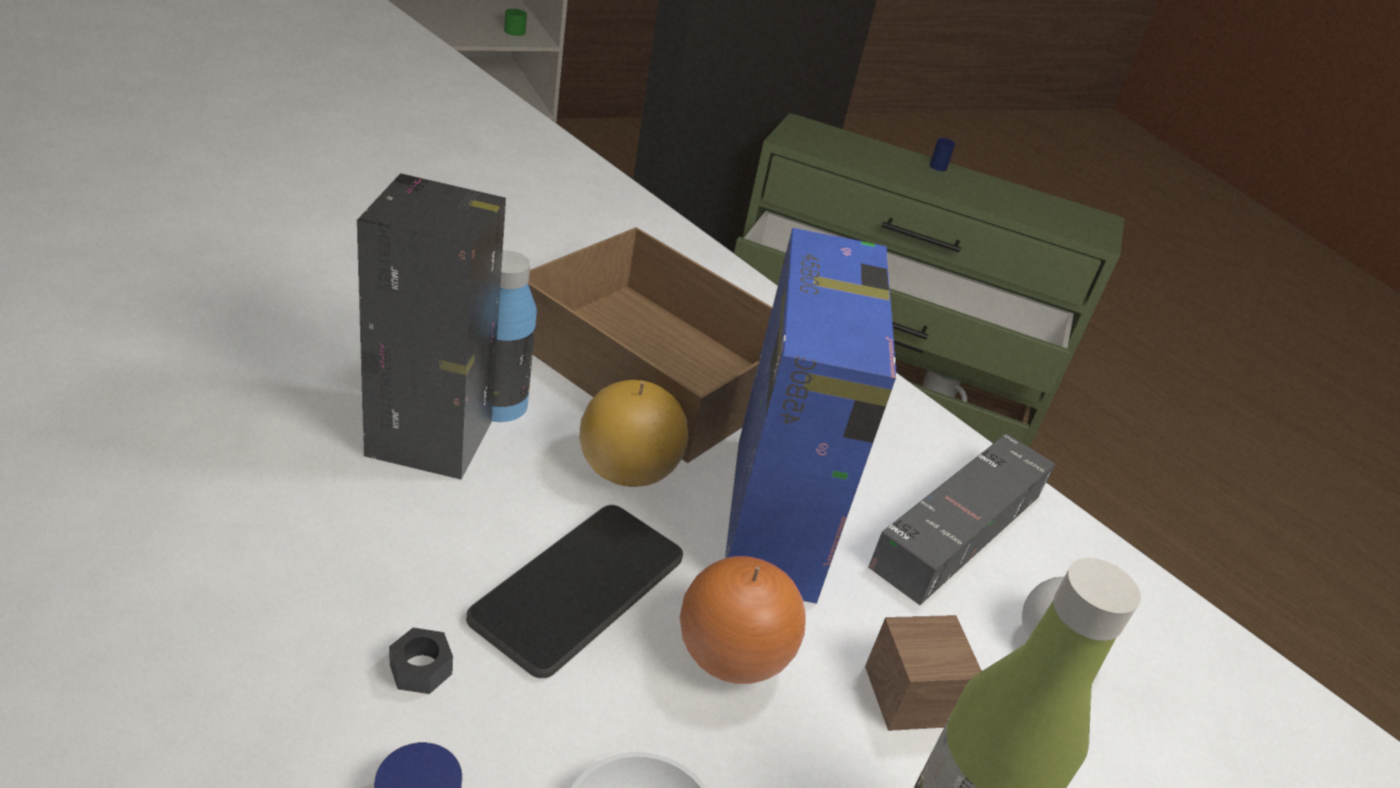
true distance the nut at (420,647) to the bin at (655,324):
0.400 metres.
the bin at (655,324) depth (from camera):
0.941 metres.
the phone at (573,590) camera depth:
0.678 metres.
depth to the nut at (420,647):
0.625 metres.
pixel (1113,95) depth estimate:
4.157 metres.
pixel (356,367) camera distance:
0.830 metres.
